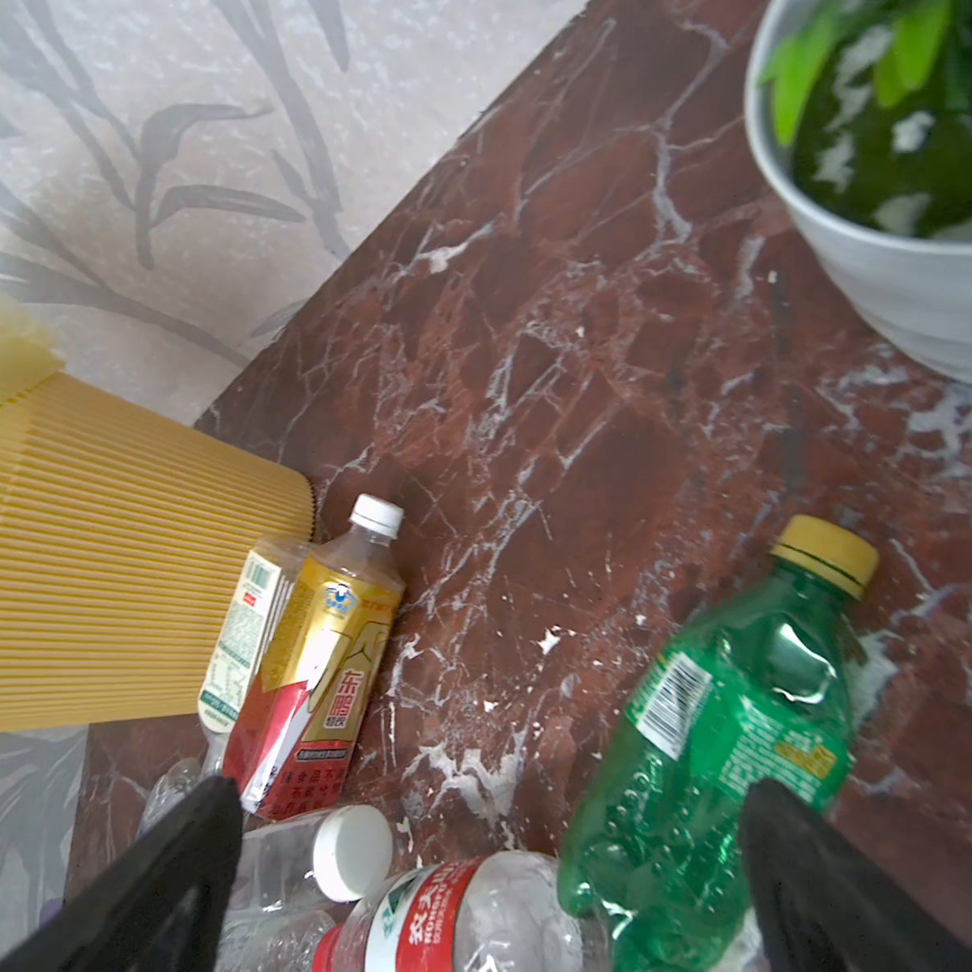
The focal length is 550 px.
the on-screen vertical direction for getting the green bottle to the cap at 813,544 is up
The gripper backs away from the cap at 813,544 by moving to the left.
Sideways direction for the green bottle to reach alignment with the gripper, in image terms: left.
